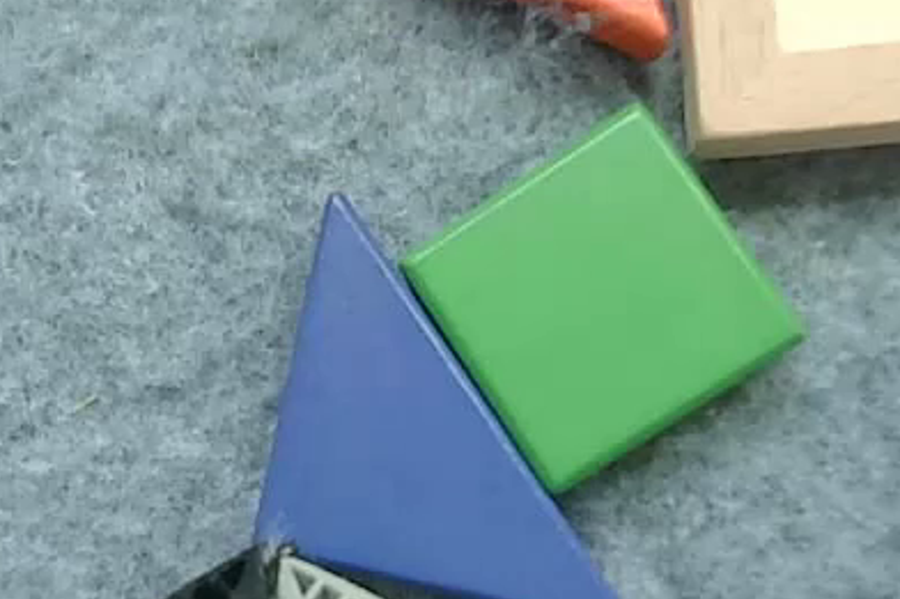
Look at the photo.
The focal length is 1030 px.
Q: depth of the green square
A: 4.9 inches.
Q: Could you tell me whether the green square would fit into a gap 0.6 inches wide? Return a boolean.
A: False
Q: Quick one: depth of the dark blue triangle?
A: 5.0 inches.
